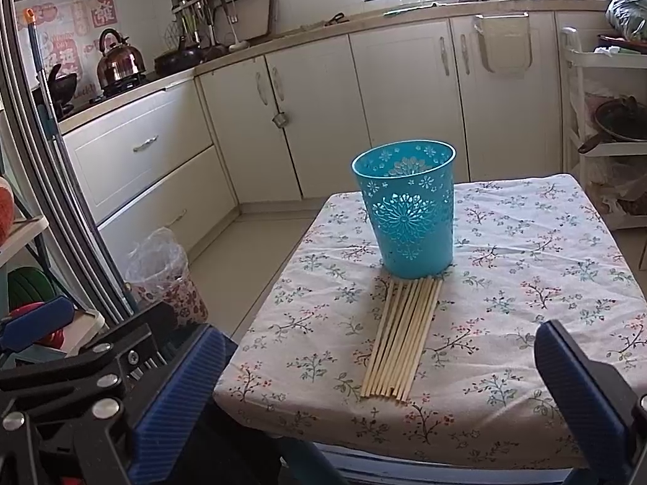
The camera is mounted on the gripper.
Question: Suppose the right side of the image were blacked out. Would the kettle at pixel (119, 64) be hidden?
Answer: no

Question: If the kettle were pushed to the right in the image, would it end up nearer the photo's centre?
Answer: yes

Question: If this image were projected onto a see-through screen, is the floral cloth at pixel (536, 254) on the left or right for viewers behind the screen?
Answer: left

